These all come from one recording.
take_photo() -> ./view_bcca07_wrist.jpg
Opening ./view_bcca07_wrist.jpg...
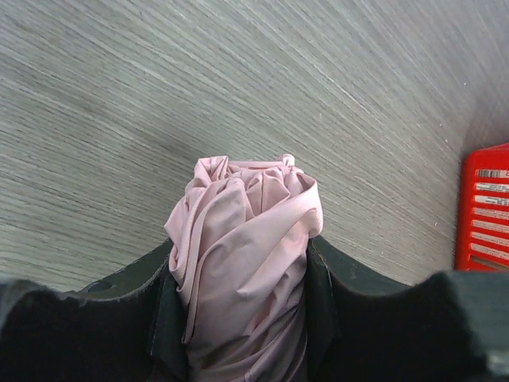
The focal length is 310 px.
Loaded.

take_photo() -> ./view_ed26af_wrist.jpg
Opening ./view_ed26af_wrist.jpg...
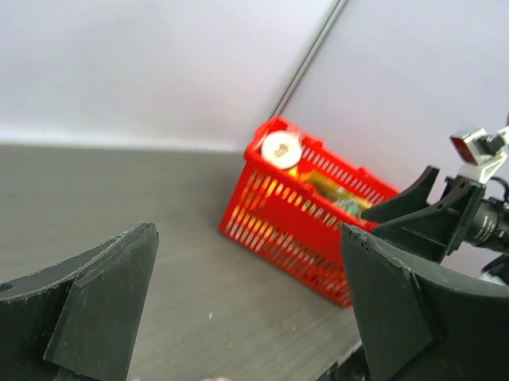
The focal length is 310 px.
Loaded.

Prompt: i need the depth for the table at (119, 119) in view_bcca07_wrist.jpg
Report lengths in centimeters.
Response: Looks like 16.5cm.

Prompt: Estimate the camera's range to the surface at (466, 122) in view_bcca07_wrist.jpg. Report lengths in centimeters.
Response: It's about 34.1cm away.

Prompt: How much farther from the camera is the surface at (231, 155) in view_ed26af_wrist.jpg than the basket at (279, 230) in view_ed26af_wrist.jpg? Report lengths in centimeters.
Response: Roughly 40.3cm.

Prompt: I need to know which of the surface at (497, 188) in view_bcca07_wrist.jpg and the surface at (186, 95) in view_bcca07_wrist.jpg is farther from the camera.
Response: The surface at (497, 188) in view_bcca07_wrist.jpg sits farther back.

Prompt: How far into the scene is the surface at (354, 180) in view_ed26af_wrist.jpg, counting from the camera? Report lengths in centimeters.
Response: Close to 89.1cm.

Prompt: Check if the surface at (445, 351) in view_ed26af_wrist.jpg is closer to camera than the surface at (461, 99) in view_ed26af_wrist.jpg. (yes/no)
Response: yes

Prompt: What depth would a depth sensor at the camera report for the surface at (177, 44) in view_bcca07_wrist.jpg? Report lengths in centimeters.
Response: That's 17.4cm.

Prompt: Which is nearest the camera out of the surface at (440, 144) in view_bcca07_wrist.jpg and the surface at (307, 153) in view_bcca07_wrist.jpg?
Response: The surface at (307, 153) in view_bcca07_wrist.jpg is closer to the camera.

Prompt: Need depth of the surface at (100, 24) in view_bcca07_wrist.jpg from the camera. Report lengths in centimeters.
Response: Roughly 15.4cm from the viewpoint.

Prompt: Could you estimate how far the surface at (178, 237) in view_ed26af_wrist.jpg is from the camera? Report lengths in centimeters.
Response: 67.9cm.

